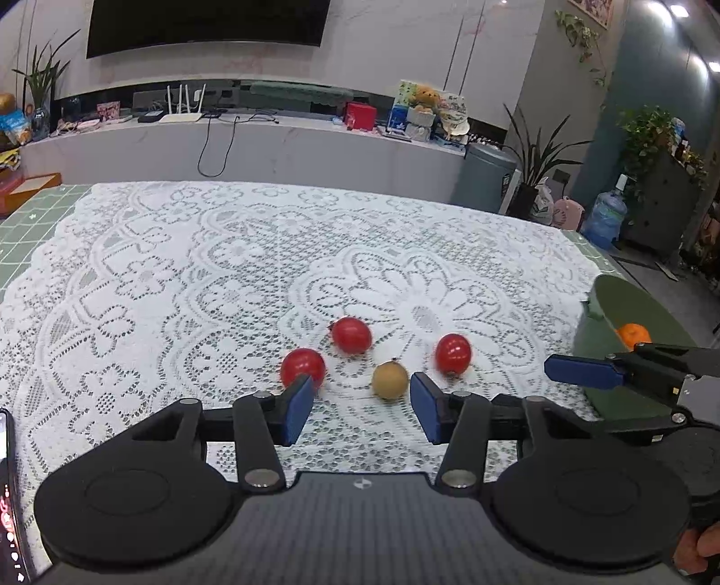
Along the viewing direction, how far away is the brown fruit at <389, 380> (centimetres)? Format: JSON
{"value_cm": 22.3}
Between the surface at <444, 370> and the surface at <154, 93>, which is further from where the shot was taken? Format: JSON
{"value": "surface at <154, 93>"}
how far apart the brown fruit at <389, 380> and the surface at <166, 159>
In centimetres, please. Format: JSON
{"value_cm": 155.7}
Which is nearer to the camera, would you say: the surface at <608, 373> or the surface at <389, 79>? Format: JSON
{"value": "surface at <608, 373>"}
